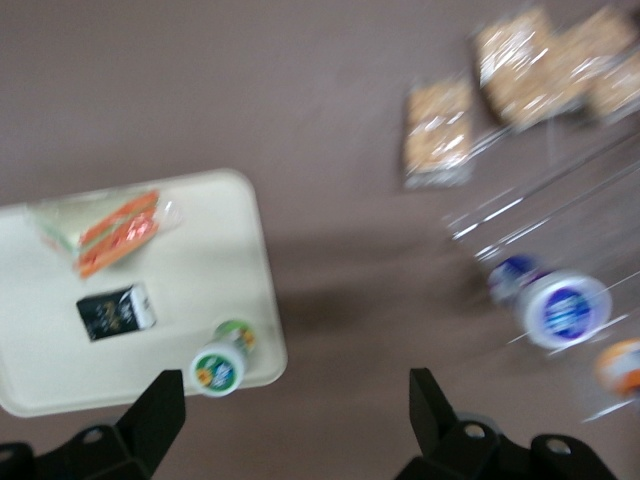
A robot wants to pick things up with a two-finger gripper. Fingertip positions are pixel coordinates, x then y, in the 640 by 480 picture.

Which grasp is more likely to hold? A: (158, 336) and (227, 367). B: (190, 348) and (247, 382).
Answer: B

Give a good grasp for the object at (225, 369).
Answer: [[193, 342], [253, 374]]

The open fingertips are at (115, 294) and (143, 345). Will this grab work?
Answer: No

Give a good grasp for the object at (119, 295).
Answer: [[108, 282], [135, 334]]

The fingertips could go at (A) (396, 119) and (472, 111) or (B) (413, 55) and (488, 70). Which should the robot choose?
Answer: A

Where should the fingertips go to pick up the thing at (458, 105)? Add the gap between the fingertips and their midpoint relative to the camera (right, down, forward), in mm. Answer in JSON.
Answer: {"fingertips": [[398, 125], [471, 141]], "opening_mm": 81, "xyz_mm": [118, -114, 409]}

